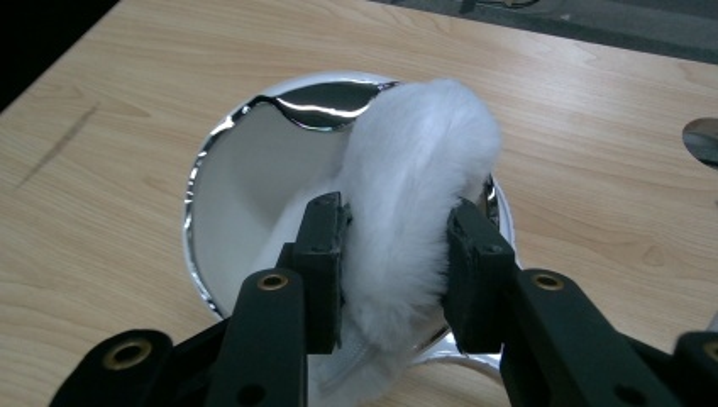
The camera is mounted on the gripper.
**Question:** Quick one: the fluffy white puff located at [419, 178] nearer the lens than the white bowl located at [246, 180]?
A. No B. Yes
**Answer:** B

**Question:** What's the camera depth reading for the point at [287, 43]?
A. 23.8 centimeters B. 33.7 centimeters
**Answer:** B

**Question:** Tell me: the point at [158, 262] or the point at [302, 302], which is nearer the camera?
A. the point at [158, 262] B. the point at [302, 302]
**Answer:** B

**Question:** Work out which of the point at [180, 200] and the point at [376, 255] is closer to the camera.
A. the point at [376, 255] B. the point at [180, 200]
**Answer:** A

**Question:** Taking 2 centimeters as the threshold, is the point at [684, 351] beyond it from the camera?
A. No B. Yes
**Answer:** B

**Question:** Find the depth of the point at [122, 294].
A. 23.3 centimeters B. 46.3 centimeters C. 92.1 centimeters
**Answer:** A

